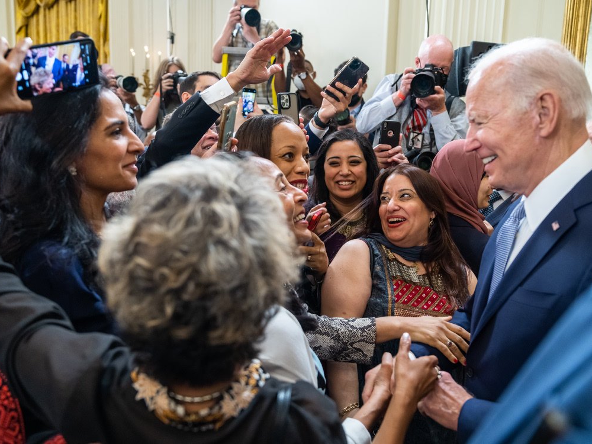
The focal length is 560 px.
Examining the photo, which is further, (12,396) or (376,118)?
(376,118)

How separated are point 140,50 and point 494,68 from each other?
270 inches

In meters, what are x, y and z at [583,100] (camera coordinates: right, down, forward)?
(0.69, -0.29, 1.35)

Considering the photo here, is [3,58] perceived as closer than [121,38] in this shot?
Yes

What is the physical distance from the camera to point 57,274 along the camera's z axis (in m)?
1.10

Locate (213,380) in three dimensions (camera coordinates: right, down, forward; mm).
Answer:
(-115, 221, 776)

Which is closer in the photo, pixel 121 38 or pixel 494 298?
pixel 494 298

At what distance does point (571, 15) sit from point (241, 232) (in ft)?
15.0

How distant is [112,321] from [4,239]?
0.93 feet

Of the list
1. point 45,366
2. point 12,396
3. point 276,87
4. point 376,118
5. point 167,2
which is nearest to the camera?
point 45,366

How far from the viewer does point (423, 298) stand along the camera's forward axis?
2011mm

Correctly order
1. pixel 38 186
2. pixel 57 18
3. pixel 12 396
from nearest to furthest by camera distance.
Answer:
pixel 12 396 < pixel 38 186 < pixel 57 18

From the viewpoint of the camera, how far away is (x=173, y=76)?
13.0 ft

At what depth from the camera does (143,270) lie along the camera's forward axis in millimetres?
715

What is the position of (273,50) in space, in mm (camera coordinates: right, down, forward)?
(-81, -622, 2019)

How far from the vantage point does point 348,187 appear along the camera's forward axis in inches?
104

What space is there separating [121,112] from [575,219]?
1129 mm

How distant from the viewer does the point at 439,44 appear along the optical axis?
3.24 metres

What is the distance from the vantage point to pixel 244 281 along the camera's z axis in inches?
28.9

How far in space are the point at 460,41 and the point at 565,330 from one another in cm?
434

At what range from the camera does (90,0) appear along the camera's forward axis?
7.73 meters

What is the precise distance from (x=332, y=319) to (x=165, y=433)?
1071mm

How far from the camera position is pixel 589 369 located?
2.06ft
